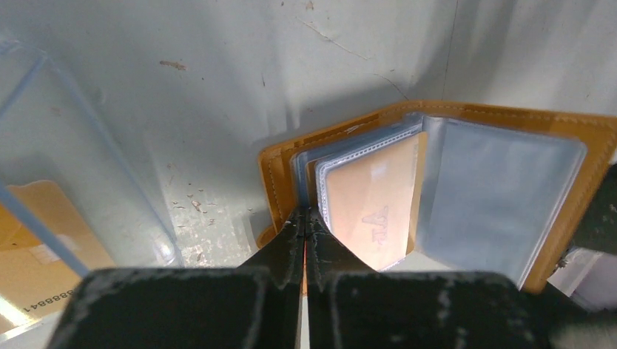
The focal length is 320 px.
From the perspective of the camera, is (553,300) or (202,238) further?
(553,300)

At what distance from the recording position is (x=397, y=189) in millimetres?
156

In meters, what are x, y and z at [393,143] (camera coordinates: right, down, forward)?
(0.037, -0.014, 0.140)

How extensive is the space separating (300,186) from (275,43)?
0.059 meters

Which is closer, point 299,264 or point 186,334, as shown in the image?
point 186,334

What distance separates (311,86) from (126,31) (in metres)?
0.064

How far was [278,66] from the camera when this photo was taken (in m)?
0.114

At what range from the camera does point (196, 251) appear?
0.140 meters

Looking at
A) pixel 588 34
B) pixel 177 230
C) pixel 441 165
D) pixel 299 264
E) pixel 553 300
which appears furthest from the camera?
pixel 553 300

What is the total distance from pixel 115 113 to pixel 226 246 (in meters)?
0.075

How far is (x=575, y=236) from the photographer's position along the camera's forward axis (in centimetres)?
16.5

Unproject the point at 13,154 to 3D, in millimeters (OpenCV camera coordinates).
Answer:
(-85, -6, 91)

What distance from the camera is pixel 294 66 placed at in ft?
0.384

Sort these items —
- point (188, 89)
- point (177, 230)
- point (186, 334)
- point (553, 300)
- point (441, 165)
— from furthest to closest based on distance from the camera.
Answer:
point (553, 300), point (441, 165), point (177, 230), point (188, 89), point (186, 334)

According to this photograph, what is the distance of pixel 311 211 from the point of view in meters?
0.136

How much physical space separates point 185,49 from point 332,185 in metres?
0.074

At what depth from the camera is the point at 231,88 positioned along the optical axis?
110 mm

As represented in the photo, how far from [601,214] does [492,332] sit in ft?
0.581

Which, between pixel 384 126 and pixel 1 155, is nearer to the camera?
pixel 1 155

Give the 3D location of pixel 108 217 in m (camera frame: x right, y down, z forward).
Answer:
(-0.072, 0.016, 0.113)

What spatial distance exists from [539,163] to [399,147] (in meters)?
0.059

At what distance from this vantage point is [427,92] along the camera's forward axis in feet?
0.509

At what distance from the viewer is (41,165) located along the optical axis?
0.313ft
